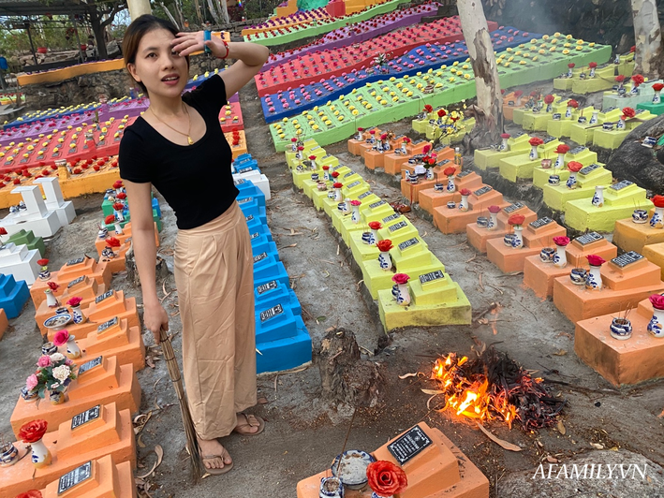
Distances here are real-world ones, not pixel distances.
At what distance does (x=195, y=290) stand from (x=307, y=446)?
151cm

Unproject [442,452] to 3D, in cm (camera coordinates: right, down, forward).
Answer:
(65, 120, 280)

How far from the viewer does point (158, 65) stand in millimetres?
2667

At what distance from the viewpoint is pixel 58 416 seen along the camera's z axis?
12.9 feet

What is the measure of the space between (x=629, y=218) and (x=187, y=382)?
5.06 metres

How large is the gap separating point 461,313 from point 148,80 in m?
3.57

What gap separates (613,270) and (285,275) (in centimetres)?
339

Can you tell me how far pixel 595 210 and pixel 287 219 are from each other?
4.98 meters

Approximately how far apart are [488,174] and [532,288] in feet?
12.1

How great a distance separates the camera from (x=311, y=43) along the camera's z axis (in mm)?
21077

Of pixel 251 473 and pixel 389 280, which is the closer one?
pixel 251 473

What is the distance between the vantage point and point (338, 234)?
7.59m

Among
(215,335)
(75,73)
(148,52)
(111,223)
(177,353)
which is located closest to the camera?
(148,52)

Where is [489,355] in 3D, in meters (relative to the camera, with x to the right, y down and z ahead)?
(1.29, 0.87, 3.90)

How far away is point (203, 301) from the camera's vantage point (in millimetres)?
3095

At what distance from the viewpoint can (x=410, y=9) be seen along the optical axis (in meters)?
21.4

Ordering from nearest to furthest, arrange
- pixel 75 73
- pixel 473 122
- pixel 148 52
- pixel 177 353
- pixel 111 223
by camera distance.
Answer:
1. pixel 148 52
2. pixel 177 353
3. pixel 111 223
4. pixel 473 122
5. pixel 75 73

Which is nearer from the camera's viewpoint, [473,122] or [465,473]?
[465,473]

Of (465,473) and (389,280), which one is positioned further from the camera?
(389,280)

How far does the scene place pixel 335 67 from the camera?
16531mm

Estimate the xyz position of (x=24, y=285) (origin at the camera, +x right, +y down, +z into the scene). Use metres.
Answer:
(-4.81, 0.58, 7.48)

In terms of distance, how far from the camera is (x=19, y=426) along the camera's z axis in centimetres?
382

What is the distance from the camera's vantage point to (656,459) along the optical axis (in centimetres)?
311
